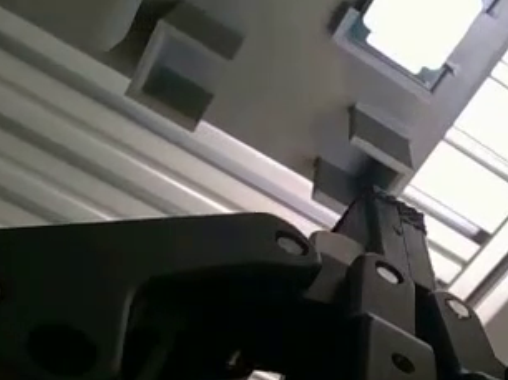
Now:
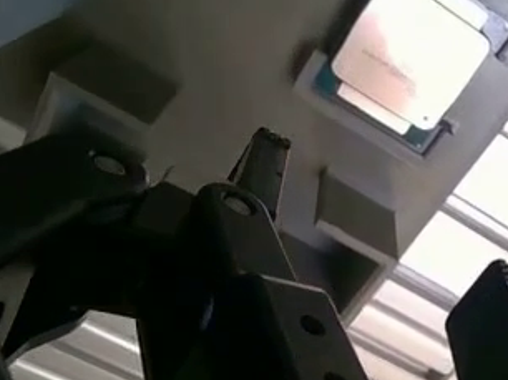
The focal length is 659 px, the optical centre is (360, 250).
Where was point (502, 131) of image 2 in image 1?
[491, 74]
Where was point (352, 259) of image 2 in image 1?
[379, 171]
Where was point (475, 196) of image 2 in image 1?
[472, 128]
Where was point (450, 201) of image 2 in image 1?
[451, 132]
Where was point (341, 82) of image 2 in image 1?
[369, 32]
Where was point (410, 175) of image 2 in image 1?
[421, 107]
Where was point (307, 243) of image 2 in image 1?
[342, 168]
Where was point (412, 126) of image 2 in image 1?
[423, 68]
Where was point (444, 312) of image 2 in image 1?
[449, 229]
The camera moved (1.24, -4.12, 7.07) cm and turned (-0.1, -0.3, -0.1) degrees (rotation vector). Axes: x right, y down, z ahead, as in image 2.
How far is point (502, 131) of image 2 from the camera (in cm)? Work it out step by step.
In image 1: (491, 74)
Lens distortion: small
With the camera's turn undone = (491, 74) rotated by (0.1, 0.3, 0.1) degrees = (495, 73)
Shift in y = 73 - 131 = -58 px
Pixels from centre = 73 - 250 = -177 px
Depth = (focal length * move down - pixels from centre * move ahead) / shift = (659 * (-4.12) - (-177) * 7.07) / (-58) = (-2715.08 - (-1251.39)) / (-58) = -1463.69 / (-58) = 25.2 cm
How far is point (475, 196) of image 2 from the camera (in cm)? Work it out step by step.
In image 1: (472, 128)
Lens distortion: small
With the camera's turn undone = (472, 128) rotated by (0.1, 0.3, 0.1) degrees = (476, 127)
Shift in y = 127 - 196 = -69 px
Pixels from centre = 127 - 250 = -123 px
Depth = (focal length * move down - pixels from centre * move ahead) / shift = (659 * (-4.12) - (-123) * 7.07) / (-69) = (-2715.08 - (-869.61)) / (-69) = -1845.47 / (-69) = 26.7 cm
